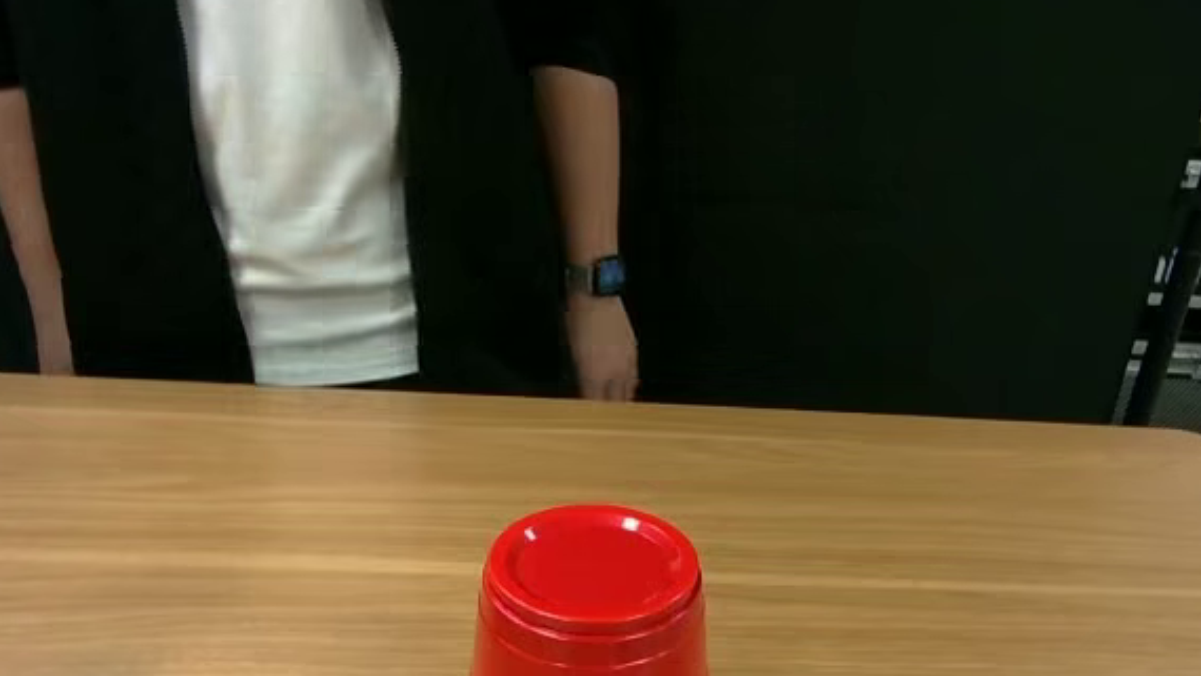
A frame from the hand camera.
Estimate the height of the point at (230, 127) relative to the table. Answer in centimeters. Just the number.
18.5
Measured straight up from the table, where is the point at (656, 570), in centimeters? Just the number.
11.2
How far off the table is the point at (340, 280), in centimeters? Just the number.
7.6
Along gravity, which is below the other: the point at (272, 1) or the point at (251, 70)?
point at (251, 70)
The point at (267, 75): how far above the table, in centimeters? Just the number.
22.1
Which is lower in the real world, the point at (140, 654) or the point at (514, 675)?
point at (140, 654)
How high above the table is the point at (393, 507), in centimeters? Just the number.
0.0
